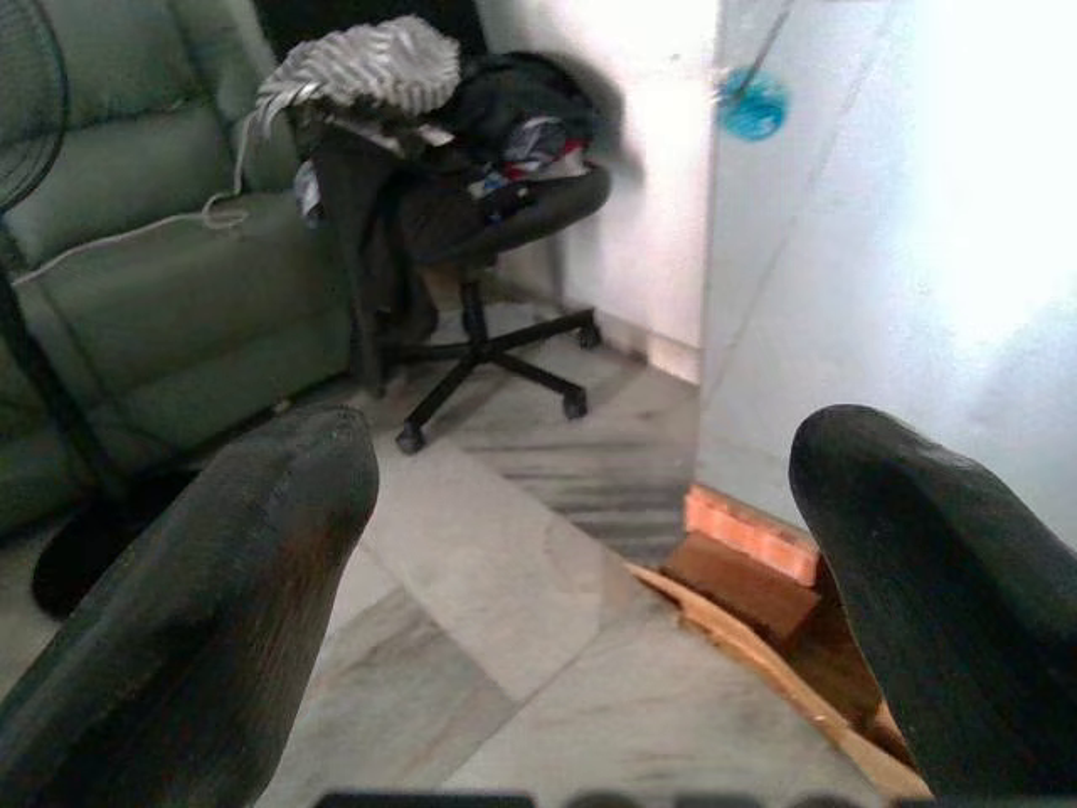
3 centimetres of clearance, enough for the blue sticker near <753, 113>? No
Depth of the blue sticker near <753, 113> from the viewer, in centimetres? Approx. 62.6 centimetres
